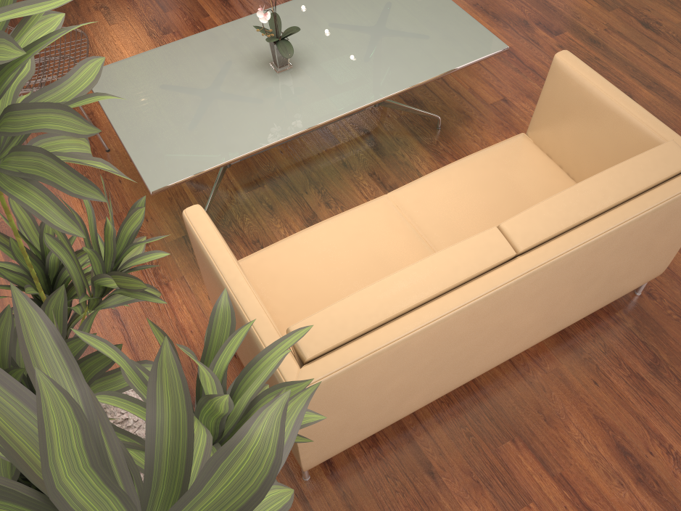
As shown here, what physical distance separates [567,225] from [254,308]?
1086 mm

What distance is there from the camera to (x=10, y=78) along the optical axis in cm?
141

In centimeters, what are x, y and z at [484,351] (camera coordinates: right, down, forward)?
(54, 36, 238)

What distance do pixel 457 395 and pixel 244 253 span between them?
1259 mm

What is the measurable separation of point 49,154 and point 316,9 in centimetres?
243

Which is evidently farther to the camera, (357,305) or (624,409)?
(624,409)

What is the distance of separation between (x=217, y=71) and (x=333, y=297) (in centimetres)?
137

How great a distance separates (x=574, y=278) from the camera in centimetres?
232

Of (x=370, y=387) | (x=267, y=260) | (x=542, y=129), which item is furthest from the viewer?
(x=542, y=129)

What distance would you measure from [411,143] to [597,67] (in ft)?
4.34

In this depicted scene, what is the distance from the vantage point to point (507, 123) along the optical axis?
3753 mm

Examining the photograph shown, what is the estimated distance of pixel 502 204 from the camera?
9.16 ft

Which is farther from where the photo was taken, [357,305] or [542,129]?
[542,129]

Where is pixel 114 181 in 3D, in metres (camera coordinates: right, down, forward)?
(-1.24, -0.40, 3.54)

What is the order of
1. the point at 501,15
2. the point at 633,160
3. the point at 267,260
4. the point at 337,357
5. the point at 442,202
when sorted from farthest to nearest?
1. the point at 501,15
2. the point at 442,202
3. the point at 267,260
4. the point at 633,160
5. the point at 337,357

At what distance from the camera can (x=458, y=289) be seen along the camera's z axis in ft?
6.76

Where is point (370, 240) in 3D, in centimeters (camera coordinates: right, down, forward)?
(13, -6, 268)

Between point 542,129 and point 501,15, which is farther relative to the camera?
point 501,15

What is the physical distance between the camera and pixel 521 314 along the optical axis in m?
2.30

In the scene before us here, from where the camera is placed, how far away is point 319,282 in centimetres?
255

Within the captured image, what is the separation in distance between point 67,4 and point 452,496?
419 centimetres

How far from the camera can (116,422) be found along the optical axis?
7.67ft

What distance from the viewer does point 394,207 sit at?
2819mm
